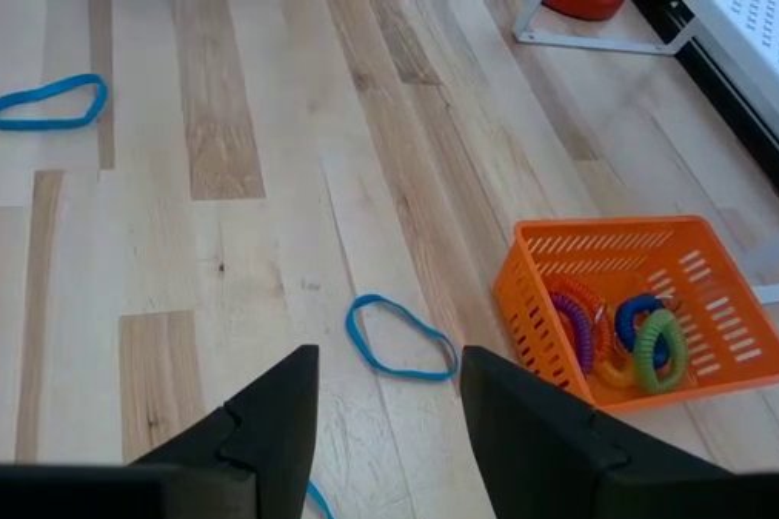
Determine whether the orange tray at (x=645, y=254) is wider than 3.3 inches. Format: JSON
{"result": true}
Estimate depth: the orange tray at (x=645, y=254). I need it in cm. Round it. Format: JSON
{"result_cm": 34}
